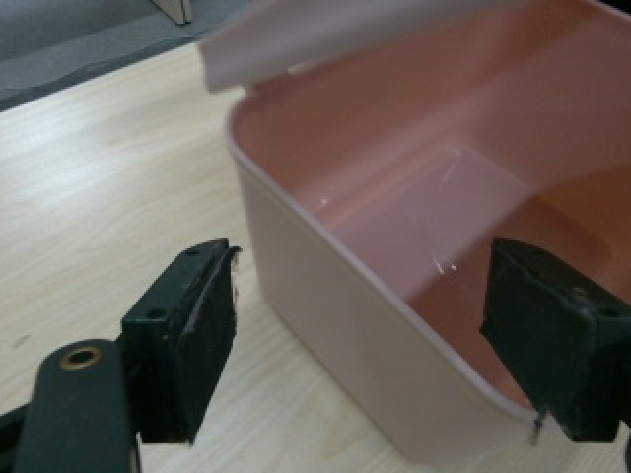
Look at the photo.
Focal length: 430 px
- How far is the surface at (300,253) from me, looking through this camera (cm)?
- About 16.6 cm from the camera.
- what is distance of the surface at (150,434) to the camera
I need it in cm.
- Looks like 7.2 cm.
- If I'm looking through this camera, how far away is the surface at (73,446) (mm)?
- Estimated at 50 mm.
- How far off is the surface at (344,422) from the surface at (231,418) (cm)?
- Looks like 5.8 cm.
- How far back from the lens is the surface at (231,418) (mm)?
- 221 mm or so.
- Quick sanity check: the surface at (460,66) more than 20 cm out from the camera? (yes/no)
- yes
